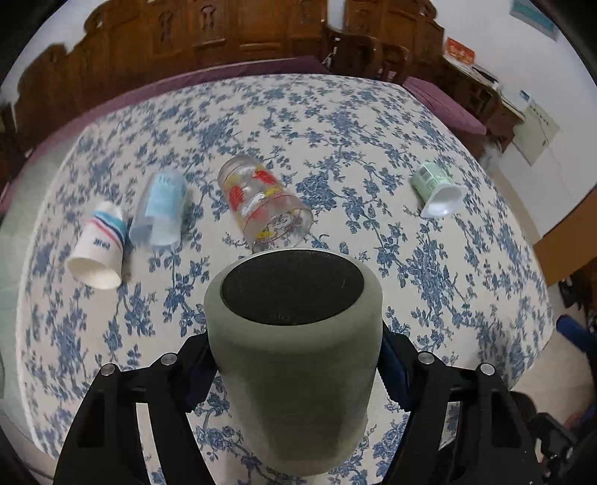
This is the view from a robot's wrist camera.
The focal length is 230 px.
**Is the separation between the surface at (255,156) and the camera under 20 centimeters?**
No.

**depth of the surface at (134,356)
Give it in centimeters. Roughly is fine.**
17 centimeters, roughly.

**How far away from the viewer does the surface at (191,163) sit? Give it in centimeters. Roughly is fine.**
The surface at (191,163) sits about 29 centimeters away.

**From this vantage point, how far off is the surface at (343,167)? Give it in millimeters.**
Maybe 307 millimeters.

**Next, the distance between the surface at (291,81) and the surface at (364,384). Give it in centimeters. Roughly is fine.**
61 centimeters

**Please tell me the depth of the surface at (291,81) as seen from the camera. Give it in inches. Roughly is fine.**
It's 18 inches away.

